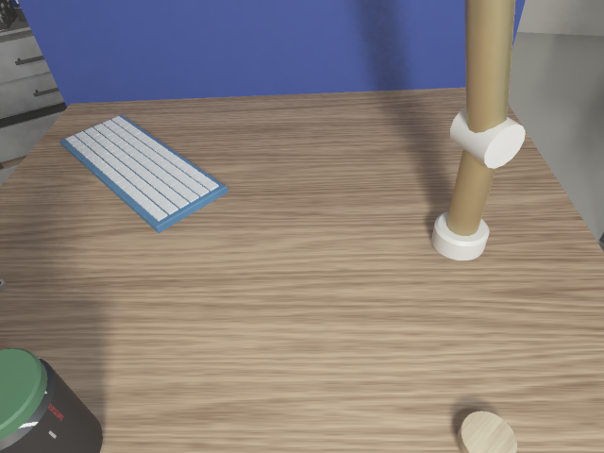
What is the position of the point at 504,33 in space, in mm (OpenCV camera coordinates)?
(175, -167, 380)

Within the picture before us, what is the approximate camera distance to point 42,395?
1.139ft

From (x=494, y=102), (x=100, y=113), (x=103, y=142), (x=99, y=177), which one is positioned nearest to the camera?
(x=494, y=102)

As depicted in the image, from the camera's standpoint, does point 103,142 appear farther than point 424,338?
Yes

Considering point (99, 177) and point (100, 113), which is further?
point (100, 113)

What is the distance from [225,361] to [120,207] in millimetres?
345

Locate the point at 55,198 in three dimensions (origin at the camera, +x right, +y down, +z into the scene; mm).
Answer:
(-409, -46, 729)

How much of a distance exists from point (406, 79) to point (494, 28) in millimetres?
565

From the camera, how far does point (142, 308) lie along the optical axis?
55.4 cm

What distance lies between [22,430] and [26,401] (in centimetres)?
2.3

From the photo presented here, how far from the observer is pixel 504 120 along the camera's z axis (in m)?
0.454

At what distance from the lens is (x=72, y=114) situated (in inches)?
37.00

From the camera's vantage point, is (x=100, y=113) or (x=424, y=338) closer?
(x=424, y=338)

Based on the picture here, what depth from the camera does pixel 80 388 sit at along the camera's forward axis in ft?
1.574

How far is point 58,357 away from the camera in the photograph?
51.0 cm

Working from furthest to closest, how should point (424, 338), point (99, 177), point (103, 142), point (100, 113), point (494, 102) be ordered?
point (100, 113)
point (103, 142)
point (99, 177)
point (424, 338)
point (494, 102)

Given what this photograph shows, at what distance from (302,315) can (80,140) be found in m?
0.583

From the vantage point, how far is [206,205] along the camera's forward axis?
69.3cm

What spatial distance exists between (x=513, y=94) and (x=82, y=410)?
225.2 cm

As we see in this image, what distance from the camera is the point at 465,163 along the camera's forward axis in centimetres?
50.1

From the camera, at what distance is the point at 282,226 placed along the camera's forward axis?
64.8cm

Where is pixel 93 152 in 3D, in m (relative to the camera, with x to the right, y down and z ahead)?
(-0.378, -0.135, 0.800)

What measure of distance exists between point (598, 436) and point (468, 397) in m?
0.117
